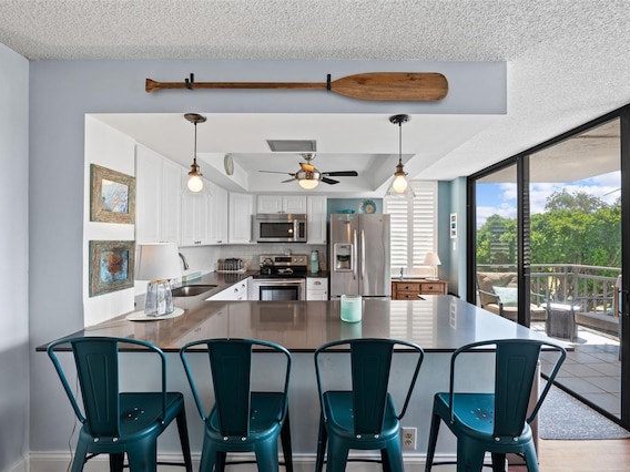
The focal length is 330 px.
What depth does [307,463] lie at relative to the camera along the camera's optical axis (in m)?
1.87

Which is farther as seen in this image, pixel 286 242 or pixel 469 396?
pixel 286 242

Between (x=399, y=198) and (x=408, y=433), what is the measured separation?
12.2 ft

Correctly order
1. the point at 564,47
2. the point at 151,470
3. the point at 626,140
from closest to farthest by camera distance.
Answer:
the point at 151,470
the point at 564,47
the point at 626,140

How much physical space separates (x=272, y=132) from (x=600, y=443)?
3.04m

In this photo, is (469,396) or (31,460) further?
(31,460)

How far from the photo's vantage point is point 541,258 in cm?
337

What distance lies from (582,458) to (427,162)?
2382 millimetres

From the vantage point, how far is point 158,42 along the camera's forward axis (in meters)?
1.75

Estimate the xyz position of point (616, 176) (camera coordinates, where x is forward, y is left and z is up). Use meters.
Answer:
(2.48, -2.31, 0.46)

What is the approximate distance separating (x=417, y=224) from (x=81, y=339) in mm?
4679

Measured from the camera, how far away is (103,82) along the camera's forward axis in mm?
1933

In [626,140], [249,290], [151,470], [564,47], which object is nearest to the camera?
[151,470]

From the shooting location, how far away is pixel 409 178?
4326 millimetres

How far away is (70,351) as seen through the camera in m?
1.74

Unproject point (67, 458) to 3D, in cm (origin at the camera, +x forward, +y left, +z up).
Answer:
(191, 140, -126)

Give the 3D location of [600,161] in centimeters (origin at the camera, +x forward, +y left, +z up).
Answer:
(270, -238, 62)

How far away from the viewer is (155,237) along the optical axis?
2.68 meters

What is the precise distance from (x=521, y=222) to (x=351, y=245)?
6.72ft

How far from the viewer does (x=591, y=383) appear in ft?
9.29

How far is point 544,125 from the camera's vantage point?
8.90 ft

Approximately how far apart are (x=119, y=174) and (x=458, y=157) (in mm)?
3281

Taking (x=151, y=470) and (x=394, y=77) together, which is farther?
(x=394, y=77)
